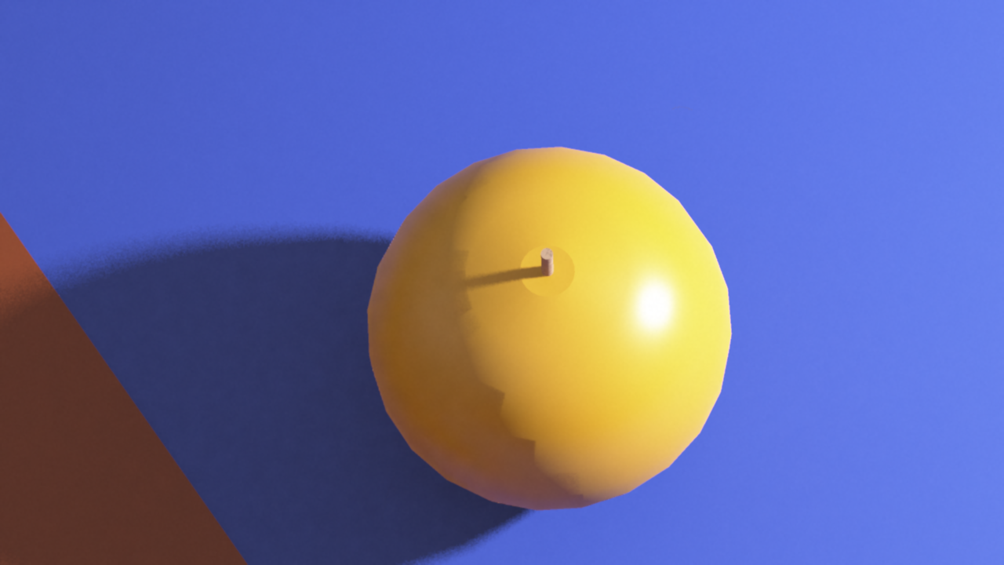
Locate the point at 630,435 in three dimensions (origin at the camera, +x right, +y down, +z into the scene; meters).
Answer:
(0.027, 0.033, 0.627)

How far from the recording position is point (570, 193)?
63.1 cm

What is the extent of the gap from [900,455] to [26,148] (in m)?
0.222

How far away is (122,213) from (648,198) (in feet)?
0.463

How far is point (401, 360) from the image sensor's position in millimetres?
632

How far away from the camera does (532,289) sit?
619 mm

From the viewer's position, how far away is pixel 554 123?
71.3 cm

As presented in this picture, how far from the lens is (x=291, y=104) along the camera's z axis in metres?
0.716

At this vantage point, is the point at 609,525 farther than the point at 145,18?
No

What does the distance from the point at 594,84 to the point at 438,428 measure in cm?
12.2

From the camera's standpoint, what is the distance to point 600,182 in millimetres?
635

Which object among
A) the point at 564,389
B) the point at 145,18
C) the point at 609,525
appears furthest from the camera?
the point at 145,18

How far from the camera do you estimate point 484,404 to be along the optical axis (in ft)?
2.040

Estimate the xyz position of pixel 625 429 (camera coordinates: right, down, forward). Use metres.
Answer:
(0.026, 0.031, 0.625)

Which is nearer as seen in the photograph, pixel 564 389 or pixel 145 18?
pixel 564 389

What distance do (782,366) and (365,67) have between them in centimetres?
12.6

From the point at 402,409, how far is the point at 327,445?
5.2cm

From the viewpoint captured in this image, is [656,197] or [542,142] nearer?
[656,197]

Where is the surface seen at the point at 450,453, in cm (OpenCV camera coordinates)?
(-1.1, 3.7, 63.4)

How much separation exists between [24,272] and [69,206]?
0.064 ft

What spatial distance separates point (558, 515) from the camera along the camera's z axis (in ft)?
2.228

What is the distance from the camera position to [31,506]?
0.683 m

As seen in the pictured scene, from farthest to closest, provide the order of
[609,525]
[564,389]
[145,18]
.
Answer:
[145,18] → [609,525] → [564,389]
